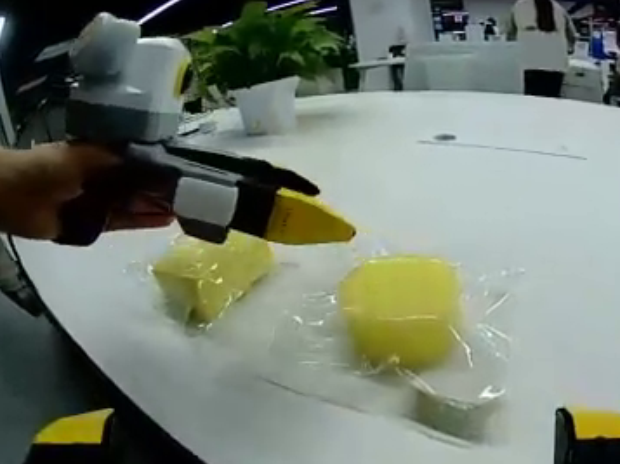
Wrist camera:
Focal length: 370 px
[INFO] the yellow silicone block at pixel 400,303 distance from the potted plant at pixel 254,59 (centimetres): 71
[INFO] breadth of the yellow silicone block at pixel 400,303 (centimetres): 7
[INFO] closest between the potted plant at pixel 254,59 and the yellow silicone block at pixel 400,303: yellow silicone block
